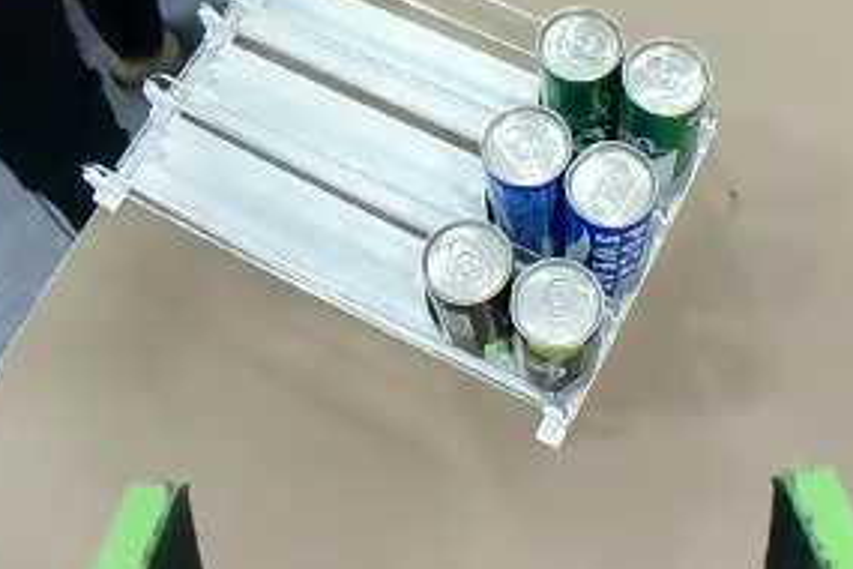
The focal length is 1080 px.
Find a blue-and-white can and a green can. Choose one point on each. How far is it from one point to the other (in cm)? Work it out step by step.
Blue-and-white can: pixel (612, 181), depth ≈ 59.3 cm
Green can: pixel (579, 46), depth ≈ 63.0 cm
Gap across the image ≈ 8.0 cm
Depth gap = 63.0 − 59.3 = 3.7 cm
Straight-line distance = √(gap across the image² + depth gap²) = √(8.0² + 3.7²) = 8.8 cm
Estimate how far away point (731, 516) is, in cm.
64.5
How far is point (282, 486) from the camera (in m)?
0.671
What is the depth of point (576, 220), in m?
0.608
